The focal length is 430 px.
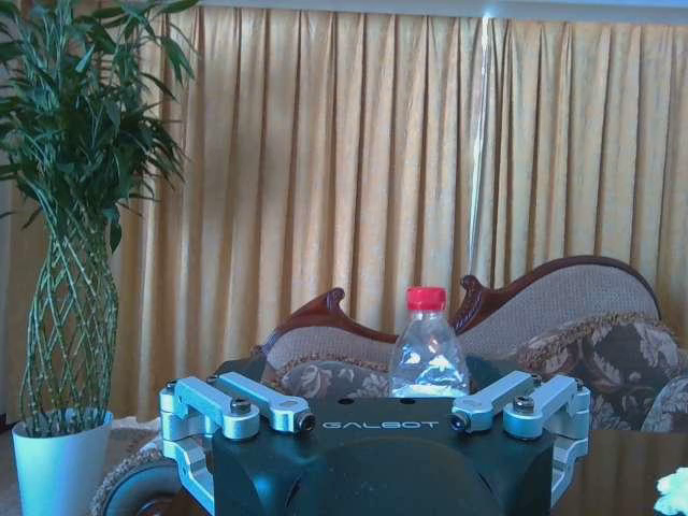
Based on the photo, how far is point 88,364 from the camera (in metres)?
1.702

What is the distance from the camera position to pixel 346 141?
2.294 metres

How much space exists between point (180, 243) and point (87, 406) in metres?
0.920

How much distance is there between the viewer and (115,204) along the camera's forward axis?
5.462ft

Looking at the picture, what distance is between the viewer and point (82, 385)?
1.729 metres

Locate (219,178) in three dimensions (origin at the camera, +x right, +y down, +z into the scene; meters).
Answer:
(-0.690, -0.461, 2.301)

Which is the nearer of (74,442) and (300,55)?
(74,442)

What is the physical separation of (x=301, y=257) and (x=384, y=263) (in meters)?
0.452

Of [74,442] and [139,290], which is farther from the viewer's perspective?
[139,290]

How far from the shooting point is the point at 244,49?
2.288m

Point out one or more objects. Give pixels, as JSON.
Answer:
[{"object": "water bottle", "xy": [429, 344]}]

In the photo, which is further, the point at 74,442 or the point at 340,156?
the point at 340,156

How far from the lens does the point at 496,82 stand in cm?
230.1

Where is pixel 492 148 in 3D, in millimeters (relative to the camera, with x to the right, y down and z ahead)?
(795, -625, 2298)

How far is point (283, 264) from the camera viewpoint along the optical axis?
233.5cm

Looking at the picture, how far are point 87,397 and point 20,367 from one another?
85.1cm

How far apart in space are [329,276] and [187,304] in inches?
30.88

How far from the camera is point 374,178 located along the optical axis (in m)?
2.290
